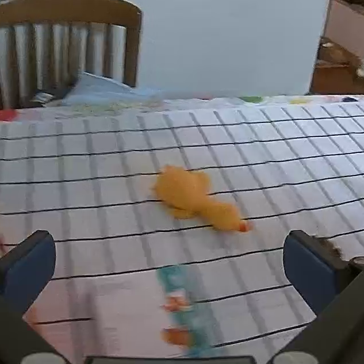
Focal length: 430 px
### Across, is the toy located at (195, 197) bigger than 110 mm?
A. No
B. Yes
A

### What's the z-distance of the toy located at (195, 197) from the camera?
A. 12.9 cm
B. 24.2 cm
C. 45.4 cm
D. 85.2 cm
C

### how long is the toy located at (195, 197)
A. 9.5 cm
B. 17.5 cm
A

